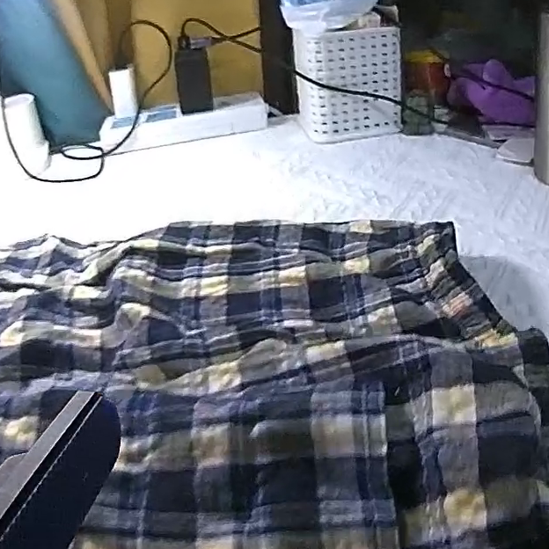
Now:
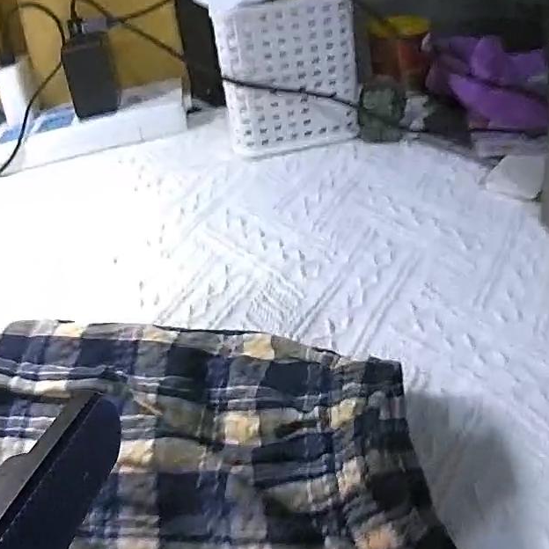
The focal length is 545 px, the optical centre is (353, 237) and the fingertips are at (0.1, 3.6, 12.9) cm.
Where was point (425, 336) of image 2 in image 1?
[465, 229]
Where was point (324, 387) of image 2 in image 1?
[411, 237]
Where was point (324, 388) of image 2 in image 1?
[411, 238]
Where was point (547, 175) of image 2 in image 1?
[537, 144]
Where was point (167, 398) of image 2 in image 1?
[306, 250]
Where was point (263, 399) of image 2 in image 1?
[372, 247]
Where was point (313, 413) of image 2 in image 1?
[406, 248]
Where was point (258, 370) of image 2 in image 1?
[364, 237]
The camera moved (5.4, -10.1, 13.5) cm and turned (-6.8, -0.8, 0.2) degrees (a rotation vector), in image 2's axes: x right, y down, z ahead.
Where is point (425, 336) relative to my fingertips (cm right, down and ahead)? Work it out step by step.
In image 1: (465, 229)
Lens distortion: small
Without the rotation = (465, 229) rotated by (6.8, 0.8, -0.2) degrees = (474, 163)
Shift in y = 163 - 336 = -173 px
Pixels from centre = 163 - 237 = -74 px
Depth = (focal length · move down - pixels from centre · move ahead) / shift = (545 · (-10.1) - (-74) · 13.5) / (-173) = (-5504.5 - (-999)) / (-173) = -4505.5 / (-173) = 26.0 cm
Right of the camera = (x - centre x) · depth / focal length = (425 - 353) · 26.0 / 545 = 3.4 cm
Down from the camera = (y - centre y) · depth / focal length = (336 - 237) · 26.0 / 545 = 4.7 cm
From the fingertips = (right, down, depth) - fingertips = (3.4, 4.7, 26.0) - (0.1, 3.6, 12.9) = (3.3, 1.1, 13.1) cm
Between the fingers? no
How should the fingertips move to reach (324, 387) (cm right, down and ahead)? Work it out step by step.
In image 1: (411, 237)
Lens distortion: small
Without the rotation = (411, 237) rotated by (6.8, 0.8, -0.2) degrees = (419, 172)
Shift in y = 172 - 387 = -215 px
Pixels from centre = 172 - 237 = -65 px
Depth = (focal length · move down - pixels from centre · move ahead) / shift = (545 · (-10.1) - (-65) · 13.5) / (-215) = (-5504.5 - (-877.5)) / (-215) = -4627 / (-215) = 21.5 cm
Right of the camera ≈ -1.2 cm
Down from the camera ≈ 6.1 cm
From the fingertips = (right, down, depth) - fingertips = (-1.2, 6.1, 21.5) - (0.1, 3.6, 12.9) = (-1.3, 2.5, 8.6) cm
Between the fingers? no
